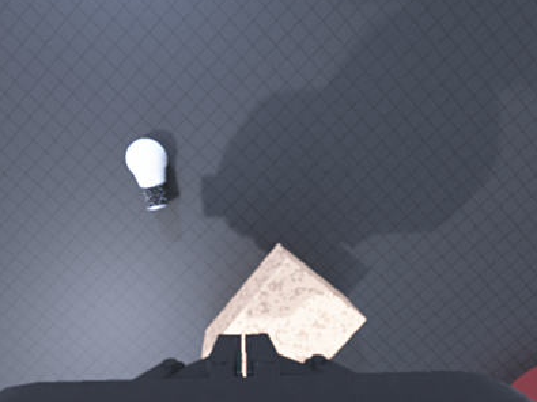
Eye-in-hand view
Estimate how far the box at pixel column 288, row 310 sits to the left or right of the gripper tips. Report lengths in cm. No need to be exact. Number only. Use signs: + is right.
2
Estimate how far the spot at pixel column 75, row 124 sits to the left or right of the gripper tips. Report lengths in cm. No need to be exact. Number only. Positive means right.
-9
Estimate how far the bulb sits to the left or right of the gripper tips. Report lengths in cm. No need to be exact. Number only. Use signs: + is right.
-5
What's the remaining forward stroke to the box? Report lengths in cm. No need to be exact. Number only.
3
Please report the distance between the lens and the spot at pixel column 210, row 27. Report lengths in cm. No need to be exact. Number only.
16
How far forward, along the gripper's axis, is the bulb from the tips of the jaws? Report lengths in cm. No need to be exact. Number only.
4
